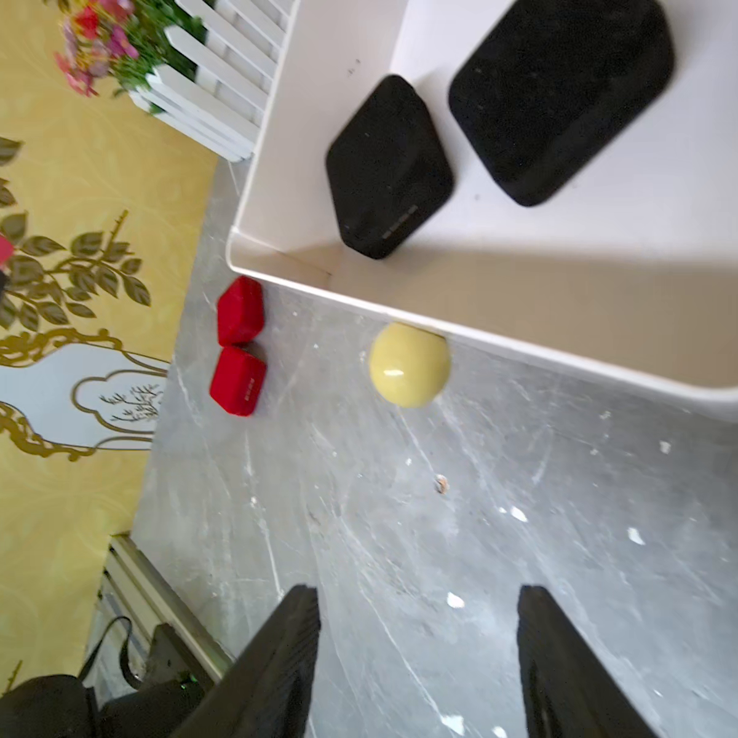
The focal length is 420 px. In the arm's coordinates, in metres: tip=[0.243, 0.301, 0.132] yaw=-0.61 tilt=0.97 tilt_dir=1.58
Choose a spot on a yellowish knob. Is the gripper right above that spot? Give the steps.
Yellowish knob: at (408, 365)
Spot straight below the gripper: (590, 555)
Gap right in the picture ≈ -0.016 m
Gap up in the picture ≈ 0.062 m
Picture right, in the arm's axes = (cos(yaw), sin(yaw)) = (cos(-0.61), sin(-0.61)) = (0.820, -0.573)
Picture up, in the arm's axes = (-sin(yaw), cos(yaw)) = (0.573, 0.820)
Move = gap right × picture right + gap up × picture up = -0.016 × (0.820, -0.573) + 0.062 × (0.573, 0.820) = (0.022, 0.060) m
New position = tip + move = (0.243, 0.301) + (0.022, 0.060) = (0.265, 0.361) m
Length of the move = √(0.022² + 0.060²) = 0.064 m
Lined up (within 0.02 m)? 0.064 ≥ 0.02, so no
